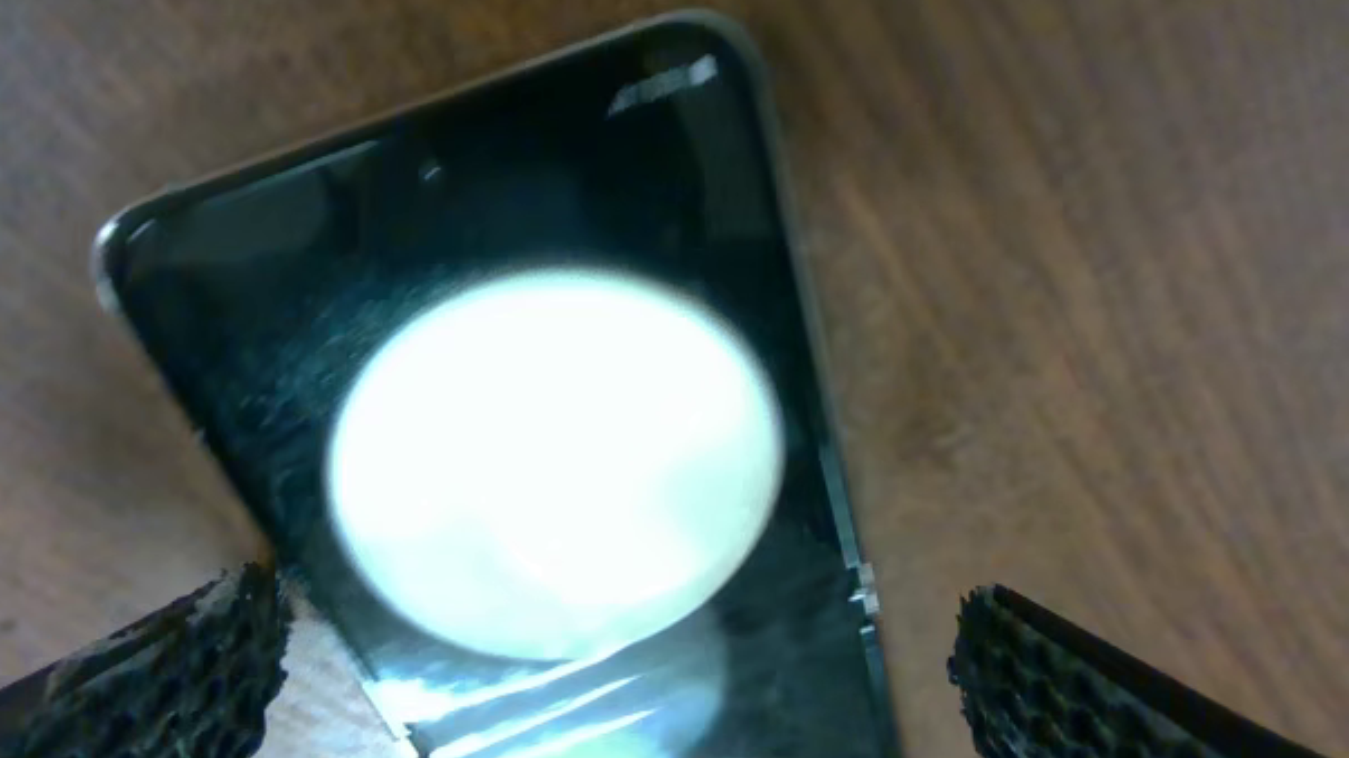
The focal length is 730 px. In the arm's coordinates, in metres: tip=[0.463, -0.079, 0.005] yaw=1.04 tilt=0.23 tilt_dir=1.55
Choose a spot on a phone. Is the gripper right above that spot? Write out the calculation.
Phone: pixel (591, 162)
Where the gripper would land: (610, 565)
Offset right in the image: about -0.002 m
Offset up in the image: about 0.057 m
Image right, in the arm's axes = (cos(yaw), sin(yaw)) = (cos(1.04), sin(1.04)) = (0.506, 0.862)
Image up, in the arm's axes = (-sin(yaw), cos(yaw)) = (-0.862, 0.506)
Move = offset right * image right + offset up * image up = -0.002 * (0.506, 0.862) + 0.057 * (-0.862, 0.506) = (-0.050, 0.027) m
Target = tip + move = (0.463, -0.079) + (-0.050, 0.027) = (0.413, -0.052) m
Distance to move = sqrt((-0.050)^2 + 0.027^2) = 0.057 m
Lined up (within 0.02 m)? 0.057 >= 0.02, so no
